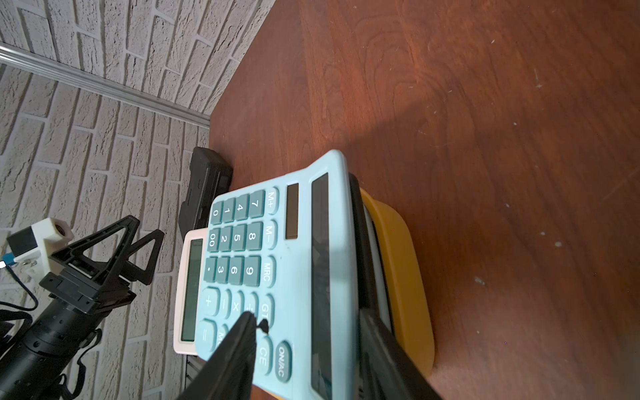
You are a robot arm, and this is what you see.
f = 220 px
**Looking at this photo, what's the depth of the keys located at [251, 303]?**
130 millimeters

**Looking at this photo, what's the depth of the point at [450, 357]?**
158 millimeters

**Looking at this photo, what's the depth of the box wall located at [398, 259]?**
146 millimeters

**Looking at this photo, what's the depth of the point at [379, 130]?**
234 millimeters

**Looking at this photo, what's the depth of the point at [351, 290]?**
89 millimeters

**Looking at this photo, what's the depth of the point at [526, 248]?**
137 millimeters

